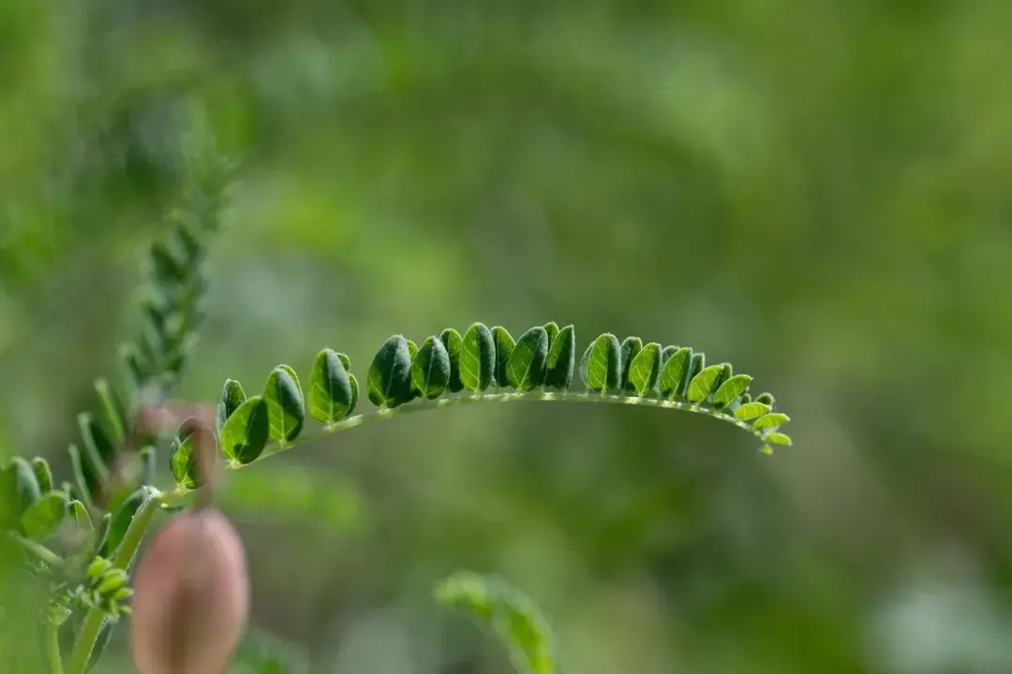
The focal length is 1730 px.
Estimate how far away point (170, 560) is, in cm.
25.0
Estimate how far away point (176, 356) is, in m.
0.279
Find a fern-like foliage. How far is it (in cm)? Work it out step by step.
Pixel: (468, 383)
Endpoints: (185, 423), (751, 378)
Apparent size = sqrt((751 - 185)^2 + (423 - 378)^2) = 568 px
True size: about 8.2 cm
Distance from the camera = focal length * true size / apparent size = 1730 * 8.2 / 568 = 25.0 cm
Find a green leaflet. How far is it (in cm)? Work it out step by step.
Pixel: (285, 404)
Endpoints: (281, 365), (288, 442)
Apparent size = sqrt((288 - 281)^2 + (442 - 365)^2) = 77 px
True size: about 1.1 cm
Distance from the camera = focal length * true size / apparent size = 1730 * 1.1 / 77 = 24.7 cm
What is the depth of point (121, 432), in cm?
26.5
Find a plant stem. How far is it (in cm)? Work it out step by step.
Pixel: (480, 397)
Endpoints: (164, 494), (755, 430)
Apparent size = sqrt((755 - 164)^2 + (494 - 430)^2) = 594 px
True size: about 8.5 cm
Distance from the camera = focal length * true size / apparent size = 1730 * 8.5 / 594 = 24.8 cm
